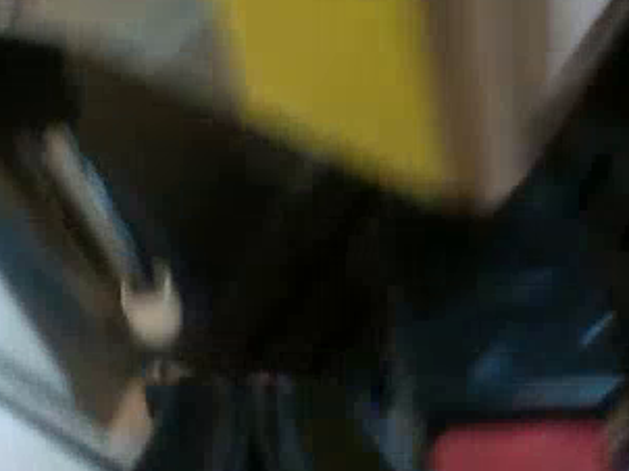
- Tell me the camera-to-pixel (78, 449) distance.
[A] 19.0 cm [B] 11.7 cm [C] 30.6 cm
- C
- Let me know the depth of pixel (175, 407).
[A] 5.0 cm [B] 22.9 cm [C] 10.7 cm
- C
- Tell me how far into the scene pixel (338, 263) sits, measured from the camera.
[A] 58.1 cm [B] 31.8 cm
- B
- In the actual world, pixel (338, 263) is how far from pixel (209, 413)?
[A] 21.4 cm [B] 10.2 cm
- A
